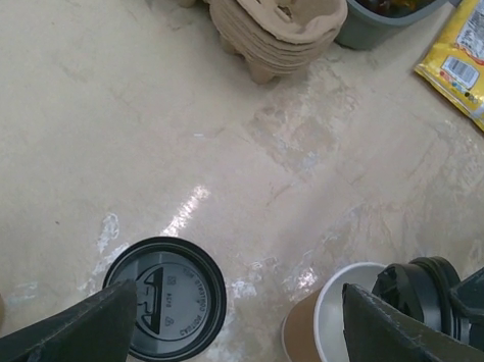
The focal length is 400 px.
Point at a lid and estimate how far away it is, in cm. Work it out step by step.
Location: (179, 280)
Opposite edges: (146, 240), (193, 355)
Apparent span = √((193 − 146)² + (355 − 240)²) = 124 px
True span ≈ 9.1 cm
Depth = focal length × true span / apparent span = 400 × 9.1 / 124 = 29.4 cm
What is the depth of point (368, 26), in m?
0.410
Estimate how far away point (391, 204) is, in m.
0.409
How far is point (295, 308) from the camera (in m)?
0.308
